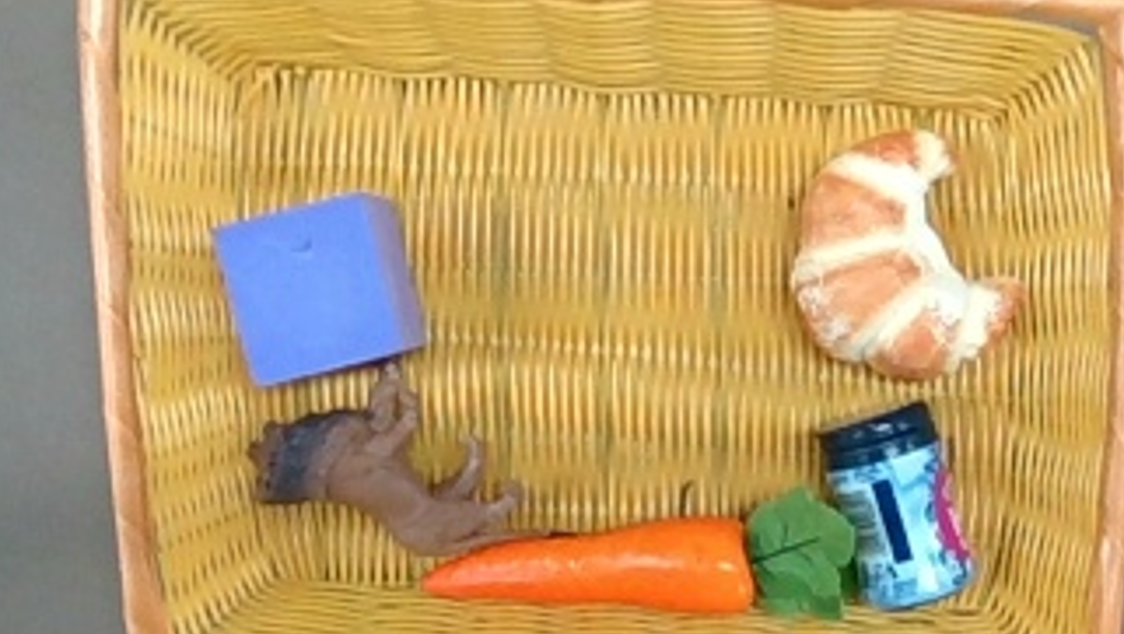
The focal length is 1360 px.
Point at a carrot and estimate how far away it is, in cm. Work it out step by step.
Location: (674, 562)
Endpoints: (439, 565), (747, 565)
Span in the image = 747 - 439 = 308 px
Physical span ≈ 13.2 cm
Depth = focal length × physical span / span in the image = 1360 × 13.2 / 308 = 58.3 cm
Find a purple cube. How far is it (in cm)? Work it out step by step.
Location: (323, 288)
Endpoints: (231, 309), (407, 265)
Span in the image = √((407 - 231)² + (309 - 265)²) = 181 px
Physical span ≈ 6.8 cm
Depth = focal length × physical span / span in the image = 1360 × 6.8 / 181 = 51.1 cm
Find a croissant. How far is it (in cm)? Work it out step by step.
Location: (884, 292)
Endpoints: (834, 158), (950, 370)
Span in the image = √((950 - 834)² + (370 - 158)²) = 242 px
Physical span ≈ 9.5 cm
Depth = focal length × physical span / span in the image = 1360 × 9.5 / 242 = 53.4 cm
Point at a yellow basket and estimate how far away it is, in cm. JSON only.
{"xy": [593, 134], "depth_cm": 56.1}
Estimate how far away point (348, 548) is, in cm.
58.8
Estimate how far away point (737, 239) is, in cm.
56.8
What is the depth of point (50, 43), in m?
0.562
